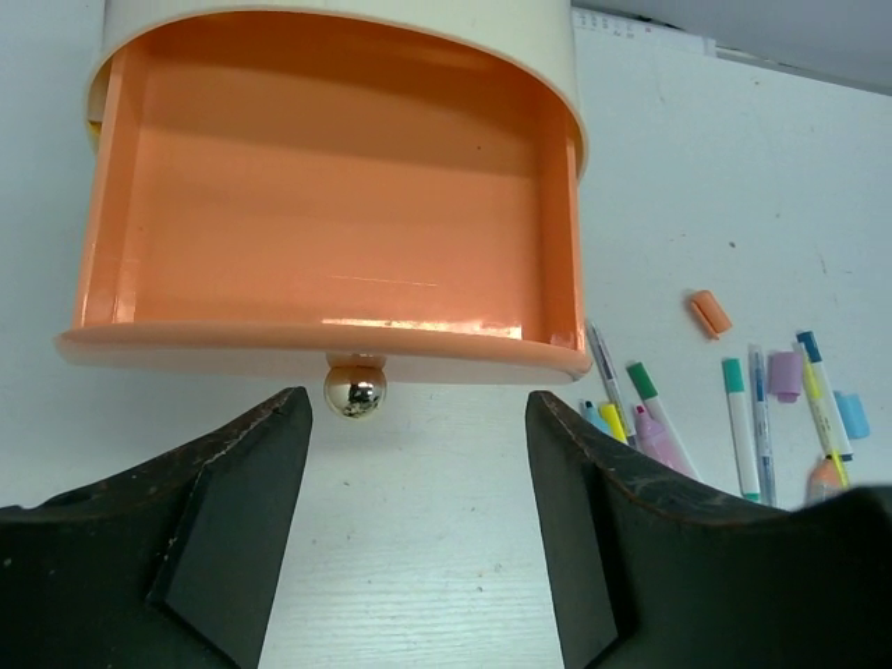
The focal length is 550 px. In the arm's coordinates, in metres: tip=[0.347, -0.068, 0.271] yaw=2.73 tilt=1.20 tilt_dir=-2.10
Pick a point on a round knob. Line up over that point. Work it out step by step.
Round knob: at (354, 389)
Spot straight below the gripper: (324, 464)
Offset right in the picture ≈ -0.011 m, after correcting for the viewing angle (in raw pixels, the point is right of the landing spot)
Offset up in the picture ≈ 0.012 m
Picture right, in the arm's axes = (cos(yaw), sin(yaw)) = (cos(2.73), sin(2.73)) = (-0.916, 0.400)
Picture up, in the arm's axes = (-sin(yaw), cos(yaw)) = (-0.400, -0.916)
Move = offset right × picture right + offset up × picture up = -0.011 × (-0.916, 0.400) + 0.012 × (-0.400, -0.916) = (0.005, -0.015) m
Target = tip + move = (0.347, -0.068) + (0.005, -0.015) = (0.352, -0.083) m
Length of the move = √(0.005² + (-0.015)²) = 0.016 m
Lined up before the move (within 0.02 m)? 0.016 < 0.02, so yes
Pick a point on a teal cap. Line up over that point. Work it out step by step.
Teal cap: at (732, 370)
Spot straight below the gripper: (324, 464)
Offset right in the picture ≈ 0.349 m
Offset up in the picture ≈ 0.089 m
Picture right, in the arm's axes = (cos(yaw), sin(yaw)) = (cos(2.73), sin(2.73)) = (-0.916, 0.400)
Picture up, in the arm's axes = (-sin(yaw), cos(yaw)) = (-0.400, -0.916)
Move = offset right × picture right + offset up × picture up = 0.349 × (-0.916, 0.400) + 0.089 × (-0.400, -0.916) = (-0.355, 0.058) m
Target = tip + move = (0.347, -0.068) + (-0.355, 0.058) = (-0.008, -0.010) m
Length of the move = √((-0.355)² + 0.058²) = 0.360 m
Lined up before the move (within 0.02 m)? 0.360 ≥ 0.02, so no
